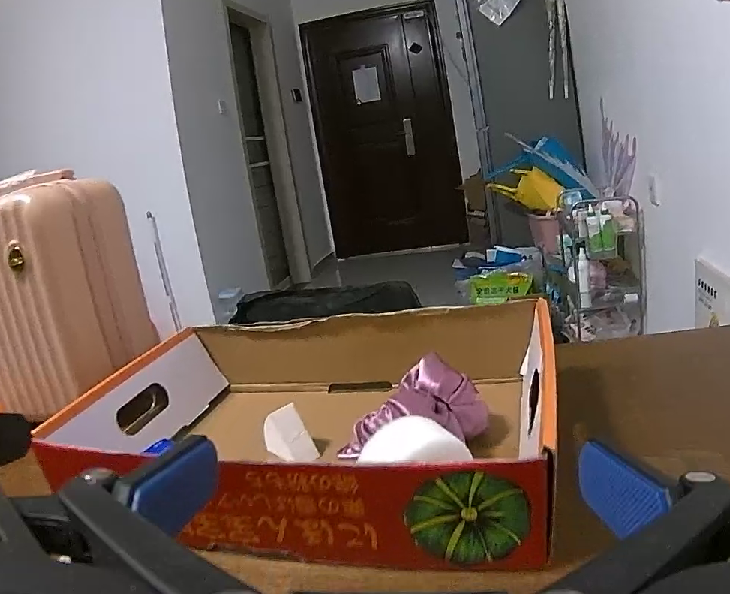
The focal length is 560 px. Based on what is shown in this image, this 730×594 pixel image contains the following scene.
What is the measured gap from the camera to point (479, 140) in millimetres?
2822

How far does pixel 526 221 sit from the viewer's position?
9.146 ft

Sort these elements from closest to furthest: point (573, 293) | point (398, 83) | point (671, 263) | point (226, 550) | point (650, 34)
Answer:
1. point (226, 550)
2. point (650, 34)
3. point (671, 263)
4. point (573, 293)
5. point (398, 83)

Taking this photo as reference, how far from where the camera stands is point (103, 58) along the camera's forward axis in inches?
100.52

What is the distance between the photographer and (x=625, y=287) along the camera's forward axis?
5.982 ft

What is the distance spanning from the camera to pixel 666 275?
1.531 m

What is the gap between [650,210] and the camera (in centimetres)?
162.4

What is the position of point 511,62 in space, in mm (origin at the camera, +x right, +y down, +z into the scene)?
(739, -1214, 2637)

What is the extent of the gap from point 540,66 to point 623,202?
123.2cm

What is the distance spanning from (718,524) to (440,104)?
4.713 meters

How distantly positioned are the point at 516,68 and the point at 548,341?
2682mm

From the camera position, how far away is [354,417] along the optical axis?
0.440m

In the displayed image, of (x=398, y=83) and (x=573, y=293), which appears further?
(x=398, y=83)

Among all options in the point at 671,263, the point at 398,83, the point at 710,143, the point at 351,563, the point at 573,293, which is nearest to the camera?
the point at 351,563

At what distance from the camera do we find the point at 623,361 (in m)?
0.443

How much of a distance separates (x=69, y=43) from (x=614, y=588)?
3.343 metres

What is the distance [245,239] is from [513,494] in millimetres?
3253

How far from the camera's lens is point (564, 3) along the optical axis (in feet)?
7.994

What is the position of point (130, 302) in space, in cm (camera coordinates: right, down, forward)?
(-24.7, 0.5, 55.4)

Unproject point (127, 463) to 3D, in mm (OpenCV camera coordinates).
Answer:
(-135, 93, 286)

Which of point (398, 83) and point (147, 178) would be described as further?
point (398, 83)

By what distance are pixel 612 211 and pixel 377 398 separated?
5.091 ft

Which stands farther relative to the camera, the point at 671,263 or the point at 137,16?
the point at 137,16
